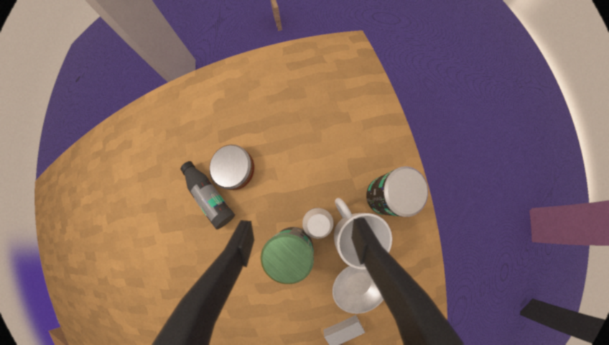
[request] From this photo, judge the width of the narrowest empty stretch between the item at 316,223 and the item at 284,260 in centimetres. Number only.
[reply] 0.6
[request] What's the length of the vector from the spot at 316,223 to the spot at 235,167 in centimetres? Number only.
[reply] 18.6
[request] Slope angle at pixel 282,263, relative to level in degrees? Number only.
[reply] 0
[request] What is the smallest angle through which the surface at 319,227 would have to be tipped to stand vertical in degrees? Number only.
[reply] 90
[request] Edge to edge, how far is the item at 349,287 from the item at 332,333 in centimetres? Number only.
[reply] 1.8
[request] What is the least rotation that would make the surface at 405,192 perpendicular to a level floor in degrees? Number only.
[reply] 90
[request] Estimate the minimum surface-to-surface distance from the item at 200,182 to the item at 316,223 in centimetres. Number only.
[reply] 12.8
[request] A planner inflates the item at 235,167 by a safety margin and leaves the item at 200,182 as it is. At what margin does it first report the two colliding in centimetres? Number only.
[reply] 0.8
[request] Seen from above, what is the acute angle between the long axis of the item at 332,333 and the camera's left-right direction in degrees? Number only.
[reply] 27
